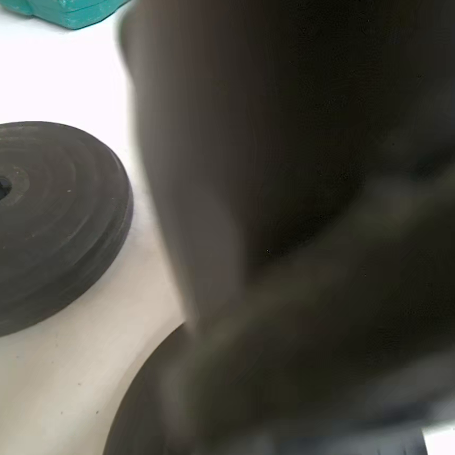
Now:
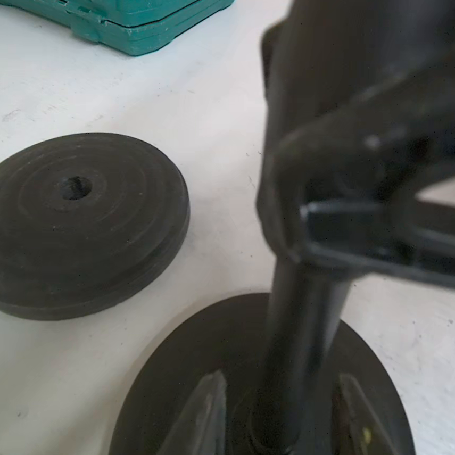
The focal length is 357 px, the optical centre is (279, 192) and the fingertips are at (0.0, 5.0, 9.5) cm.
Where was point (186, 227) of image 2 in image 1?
[128, 223]
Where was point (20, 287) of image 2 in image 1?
out of view
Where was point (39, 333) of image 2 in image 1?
out of view
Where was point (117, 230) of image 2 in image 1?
[41, 235]
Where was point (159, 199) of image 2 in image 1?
[92, 195]
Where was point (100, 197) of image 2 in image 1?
[21, 198]
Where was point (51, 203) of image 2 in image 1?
out of view
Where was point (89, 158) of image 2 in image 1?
[9, 153]
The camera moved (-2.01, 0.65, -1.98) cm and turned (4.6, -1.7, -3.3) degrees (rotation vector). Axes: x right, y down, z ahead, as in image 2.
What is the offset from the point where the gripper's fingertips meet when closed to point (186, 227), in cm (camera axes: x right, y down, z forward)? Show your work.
Match in image 1: (128, 223)
Lens distortion: small
With the camera's turn undone = (128, 223) rotated by (-4.6, 1.7, 3.3) degrees = (137, 243)
Disparity in x = 137 - 186 = -49 px
Pixels from centre = 137 - 279 = -142 px
Depth = (focal length · move right - pixels from centre · move ahead) / disparity = (357 · (-2.01) - (-142) · (-1.98)) / (-49) = (-717.57 - 281.16) / (-49) = -998.73 / (-49) = 20.4 cm
Right of the camera = (x - centre x) · depth / focal length = (186 - 279) · 20.4 / 357 = -5.3 cm
Down from the camera = (y - centre y) · depth / focal length = (227 - 192) · 20.4 / 357 = 2.0 cm
Offset = (right, down, depth) - fingertips = (-5.3, 2.0, 20.4) - (0.0, 5.0, 9.5) = (-5.3, -3.0, 10.9) cm
Between the fingers? no
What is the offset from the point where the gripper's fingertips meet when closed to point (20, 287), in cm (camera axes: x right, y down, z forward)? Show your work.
Match in image 1: out of view, so can't triangulate
Depth ≈ 15.4 cm
Right of the camera ≈ -11.2 cm
Down from the camera ≈ 3.8 cm
Offset = (right, down, depth) - fingertips = (-11.2, 3.8, 15.4) - (0.0, 5.0, 9.5) = (-11.2, -1.2, 5.9) cm
Between the fingers? no
